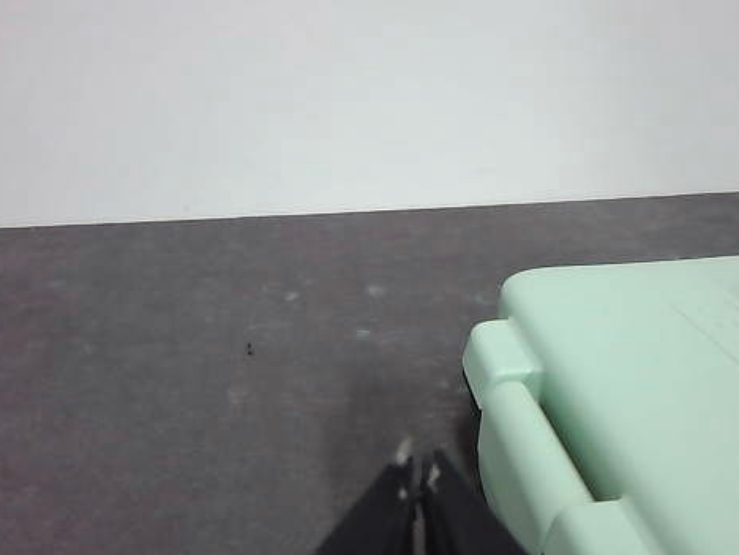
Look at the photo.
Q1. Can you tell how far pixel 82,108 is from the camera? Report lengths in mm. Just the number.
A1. 661

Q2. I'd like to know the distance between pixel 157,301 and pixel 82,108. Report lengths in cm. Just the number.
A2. 22.9

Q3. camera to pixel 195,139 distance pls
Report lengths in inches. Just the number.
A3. 26.9

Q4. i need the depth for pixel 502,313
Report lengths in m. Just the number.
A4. 0.340

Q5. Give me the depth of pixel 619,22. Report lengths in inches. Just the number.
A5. 27.0

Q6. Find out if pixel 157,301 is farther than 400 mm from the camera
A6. yes

